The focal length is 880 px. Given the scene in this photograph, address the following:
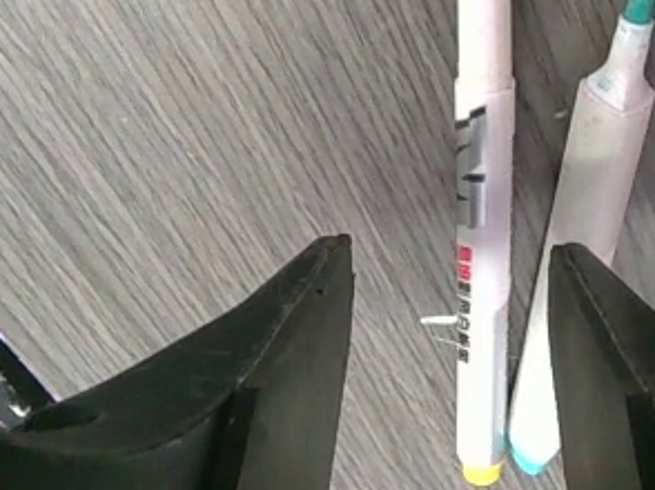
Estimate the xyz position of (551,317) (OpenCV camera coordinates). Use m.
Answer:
(0.035, 0.011, 0.137)

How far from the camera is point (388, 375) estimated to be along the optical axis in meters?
0.196

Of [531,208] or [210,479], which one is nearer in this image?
[210,479]

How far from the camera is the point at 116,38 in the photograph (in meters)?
0.155

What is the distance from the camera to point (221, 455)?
0.242ft

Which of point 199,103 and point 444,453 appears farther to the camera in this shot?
point 444,453

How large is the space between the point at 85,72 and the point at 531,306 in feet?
0.310

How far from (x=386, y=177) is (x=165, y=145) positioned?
4.1cm

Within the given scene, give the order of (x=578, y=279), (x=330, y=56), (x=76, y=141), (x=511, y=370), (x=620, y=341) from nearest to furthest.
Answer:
(x=620, y=341)
(x=578, y=279)
(x=330, y=56)
(x=76, y=141)
(x=511, y=370)

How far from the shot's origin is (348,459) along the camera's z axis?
0.710 feet

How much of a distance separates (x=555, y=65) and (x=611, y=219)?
0.098 feet

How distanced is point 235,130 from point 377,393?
0.234ft

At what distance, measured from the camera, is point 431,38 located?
0.143 meters

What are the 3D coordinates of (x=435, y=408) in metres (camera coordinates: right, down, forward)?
(0.025, 0.037, 0.200)

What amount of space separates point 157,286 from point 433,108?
7.4cm

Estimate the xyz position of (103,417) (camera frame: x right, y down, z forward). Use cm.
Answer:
(-1.8, 1.4, 7.9)

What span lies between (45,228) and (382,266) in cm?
6.8

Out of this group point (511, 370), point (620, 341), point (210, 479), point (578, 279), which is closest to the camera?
point (210, 479)

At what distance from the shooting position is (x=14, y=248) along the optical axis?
0.191 metres

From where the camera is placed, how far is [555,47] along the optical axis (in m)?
0.139

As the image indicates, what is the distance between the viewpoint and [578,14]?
135 mm

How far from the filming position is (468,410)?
0.187 metres

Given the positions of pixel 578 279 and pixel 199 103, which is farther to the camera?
pixel 199 103
